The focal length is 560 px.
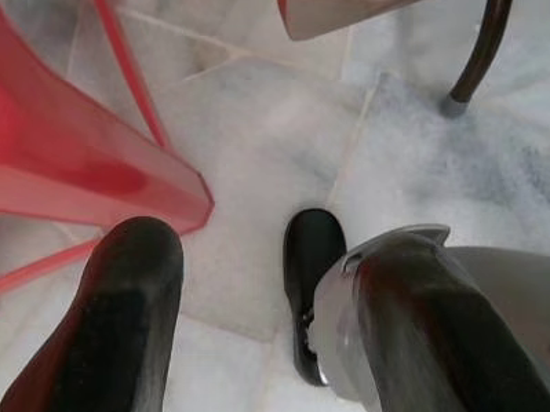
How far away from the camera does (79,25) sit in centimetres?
65.8

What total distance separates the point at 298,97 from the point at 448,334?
0.602 meters

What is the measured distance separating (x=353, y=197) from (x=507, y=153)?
182mm

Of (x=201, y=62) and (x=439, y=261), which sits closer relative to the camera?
(x=439, y=261)

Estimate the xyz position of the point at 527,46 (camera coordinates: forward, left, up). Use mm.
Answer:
(666, -285, 181)

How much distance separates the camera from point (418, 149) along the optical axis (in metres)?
0.658

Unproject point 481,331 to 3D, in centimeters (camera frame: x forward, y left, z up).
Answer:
(7.0, -2.5, -1.5)

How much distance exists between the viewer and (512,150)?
661 mm

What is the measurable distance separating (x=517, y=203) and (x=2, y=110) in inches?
22.85

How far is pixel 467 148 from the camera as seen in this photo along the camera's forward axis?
660 millimetres

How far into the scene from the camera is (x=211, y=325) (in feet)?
2.113

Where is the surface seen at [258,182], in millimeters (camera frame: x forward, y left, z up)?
(653, 21, 26)

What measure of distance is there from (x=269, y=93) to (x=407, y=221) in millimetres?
217

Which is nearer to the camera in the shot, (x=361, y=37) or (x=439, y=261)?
(x=439, y=261)

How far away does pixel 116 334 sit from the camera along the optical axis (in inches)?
2.49

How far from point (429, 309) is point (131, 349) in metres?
0.039

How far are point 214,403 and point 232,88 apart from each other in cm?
36.8

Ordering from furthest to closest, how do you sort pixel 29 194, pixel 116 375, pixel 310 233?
pixel 310 233, pixel 29 194, pixel 116 375

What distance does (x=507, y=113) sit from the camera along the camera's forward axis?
662mm

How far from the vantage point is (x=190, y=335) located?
643 mm

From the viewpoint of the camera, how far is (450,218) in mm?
656

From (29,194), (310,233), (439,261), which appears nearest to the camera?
(439,261)
